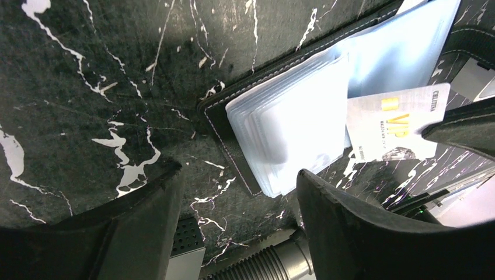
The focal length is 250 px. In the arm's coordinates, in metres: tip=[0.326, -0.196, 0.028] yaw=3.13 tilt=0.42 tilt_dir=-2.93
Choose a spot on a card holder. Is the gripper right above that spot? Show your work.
Card holder: pixel (222, 125)
Where the gripper would land: (231, 157)
Error right in the image ≈ -0.005 m
Error up in the image ≈ 0.031 m
Image right, in the arm's axes = (cos(yaw), sin(yaw)) = (cos(3.13), sin(3.13)) = (-1.000, 0.012)
Image up, in the arm's axes = (-sin(yaw), cos(yaw)) = (-0.012, -1.000)
Move = error right × image right + error up × image up = -0.005 × (-1.000, 0.012) + 0.031 × (-0.012, -1.000) = (0.005, -0.031) m
New position = tip + move = (0.326, -0.196) + (0.005, -0.031) = (0.331, -0.227) m
Length of the move = √(0.005² + (-0.031)²) = 0.031 m
Lined up (within 0.02 m)? 0.031 ≥ 0.02, so no
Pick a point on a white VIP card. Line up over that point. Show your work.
White VIP card: pixel (397, 125)
Where the gripper would land: (231, 157)
Error right in the image ≈ 0.105 m
Error up in the image ≈ 0.012 m
Image right, in the arm's axes = (cos(yaw), sin(yaw)) = (cos(3.13), sin(3.13)) = (-1.000, 0.012)
Image up, in the arm's axes = (-sin(yaw), cos(yaw)) = (-0.012, -1.000)
Move = error right × image right + error up × image up = 0.105 × (-1.000, 0.012) + 0.012 × (-0.012, -1.000) = (-0.105, -0.011) m
New position = tip + move = (0.326, -0.196) + (-0.105, -0.011) = (0.221, -0.207) m
Length of the move = √((-0.105)² + (-0.011)²) = 0.106 m
Lined up to begin with (within 0.02 m)? 0.106 ≥ 0.02, so no
